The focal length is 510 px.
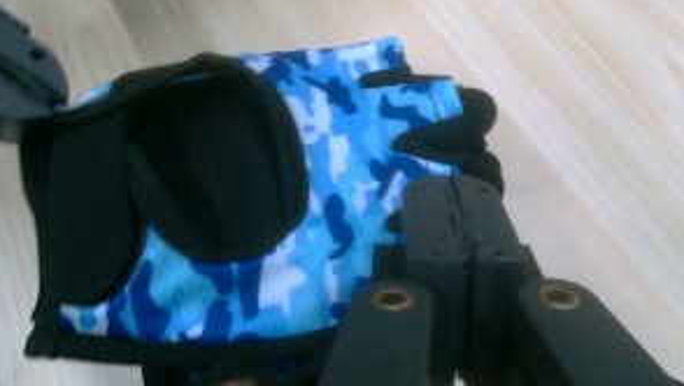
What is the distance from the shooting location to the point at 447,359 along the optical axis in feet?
0.247

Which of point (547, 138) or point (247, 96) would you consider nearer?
point (247, 96)

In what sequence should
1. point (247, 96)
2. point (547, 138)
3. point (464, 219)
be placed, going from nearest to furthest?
point (464, 219) < point (247, 96) < point (547, 138)

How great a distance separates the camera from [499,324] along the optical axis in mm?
75

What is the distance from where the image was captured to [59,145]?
0.420 ft

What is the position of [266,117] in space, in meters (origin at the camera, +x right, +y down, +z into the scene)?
(-0.015, -0.016, 0.108)

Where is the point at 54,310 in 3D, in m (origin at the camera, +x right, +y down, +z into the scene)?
(-0.063, 0.026, 0.119)

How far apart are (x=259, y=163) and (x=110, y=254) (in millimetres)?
42

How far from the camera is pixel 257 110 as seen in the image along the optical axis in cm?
10.9

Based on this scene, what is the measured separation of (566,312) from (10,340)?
17.5 centimetres

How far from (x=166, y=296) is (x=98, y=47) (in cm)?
15.0

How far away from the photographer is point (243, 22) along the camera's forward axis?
0.720ft

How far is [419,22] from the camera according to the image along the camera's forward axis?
0.683ft

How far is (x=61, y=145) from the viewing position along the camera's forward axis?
12.8 centimetres

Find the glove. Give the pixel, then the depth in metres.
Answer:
(254, 194), 0.101 metres

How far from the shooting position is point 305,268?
0.096 m

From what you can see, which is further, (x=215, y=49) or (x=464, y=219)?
(x=215, y=49)
